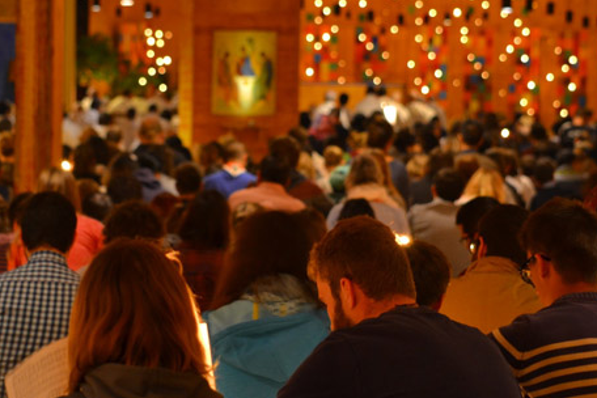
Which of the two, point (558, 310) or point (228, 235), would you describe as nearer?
point (558, 310)

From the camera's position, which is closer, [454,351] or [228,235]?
[454,351]

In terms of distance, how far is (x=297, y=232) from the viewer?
441cm

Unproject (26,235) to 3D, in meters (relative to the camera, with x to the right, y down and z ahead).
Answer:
(-1.02, 0.13, 5.01)

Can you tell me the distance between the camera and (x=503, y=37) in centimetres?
2947

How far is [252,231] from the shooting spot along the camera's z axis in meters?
4.40

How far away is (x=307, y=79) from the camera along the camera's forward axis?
2867cm

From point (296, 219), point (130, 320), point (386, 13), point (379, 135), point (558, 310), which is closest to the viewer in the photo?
point (130, 320)

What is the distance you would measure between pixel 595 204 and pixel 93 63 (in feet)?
83.9

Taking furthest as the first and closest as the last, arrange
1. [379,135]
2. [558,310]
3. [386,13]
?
[386,13], [379,135], [558,310]

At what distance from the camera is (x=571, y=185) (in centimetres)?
1094

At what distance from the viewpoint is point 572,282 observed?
12.4 feet

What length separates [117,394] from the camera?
2539 mm

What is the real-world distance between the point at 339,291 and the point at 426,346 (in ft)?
0.94

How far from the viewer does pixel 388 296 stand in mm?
3213

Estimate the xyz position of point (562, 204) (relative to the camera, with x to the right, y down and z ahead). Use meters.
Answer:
(0.75, 0.02, 3.87)

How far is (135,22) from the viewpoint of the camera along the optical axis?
34.1 m

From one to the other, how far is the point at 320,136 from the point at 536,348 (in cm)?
1606

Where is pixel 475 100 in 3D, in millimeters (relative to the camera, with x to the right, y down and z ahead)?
(3862, -2153, 29342)

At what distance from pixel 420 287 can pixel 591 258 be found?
0.61 metres

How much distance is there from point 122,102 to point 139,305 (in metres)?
23.3

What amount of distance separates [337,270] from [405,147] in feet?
35.1

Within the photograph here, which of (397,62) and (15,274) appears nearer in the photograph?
(15,274)
